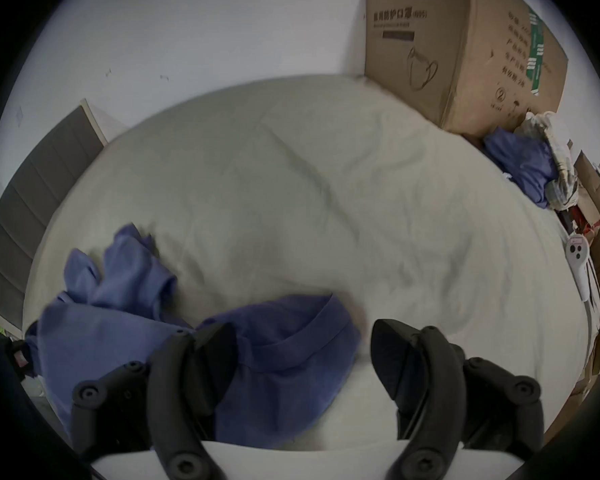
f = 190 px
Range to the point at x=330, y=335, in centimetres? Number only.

9.4

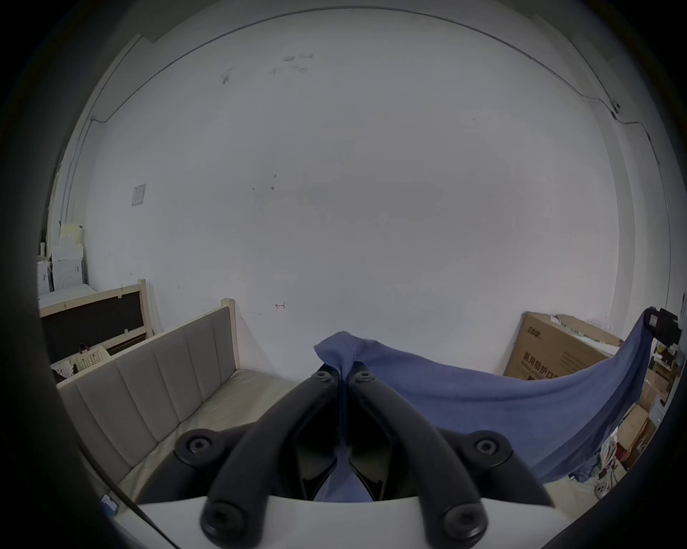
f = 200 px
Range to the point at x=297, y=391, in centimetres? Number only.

7.6

